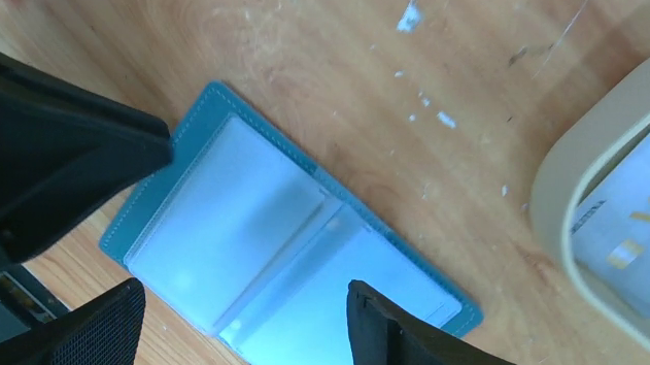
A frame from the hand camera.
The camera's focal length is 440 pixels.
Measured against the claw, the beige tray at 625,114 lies right.
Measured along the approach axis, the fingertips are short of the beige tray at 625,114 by 3.5 cm.
